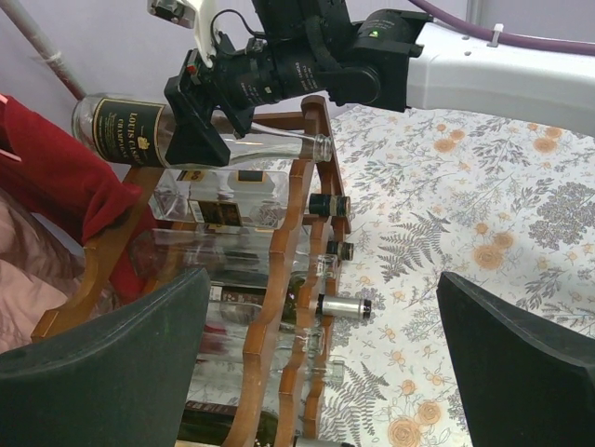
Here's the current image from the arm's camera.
(1) Compute the depth of the surface at (119,127) in camera coordinates. Report lengths in inches.
Solution: Close to 18.3 inches.
(2) What is the distance between the camera and the surface at (469,337) in inches?
Solution: Around 4.5 inches.
(3) Figure out whether the surface at (97,276) or the surface at (487,93) is nearer the camera.
Solution: The surface at (487,93), it seems.
(4) Looking at this photo, what's the depth of the surface at (147,334) in inches?
Solution: It's roughly 3.9 inches from the lens.
(5) Next, the distance between the surface at (147,334) and the surface at (487,93). Report lengths in inches.
Solution: They're about 12.3 inches apart.
(6) More than 10 inches between the camera and the surface at (253,59)?
Solution: yes
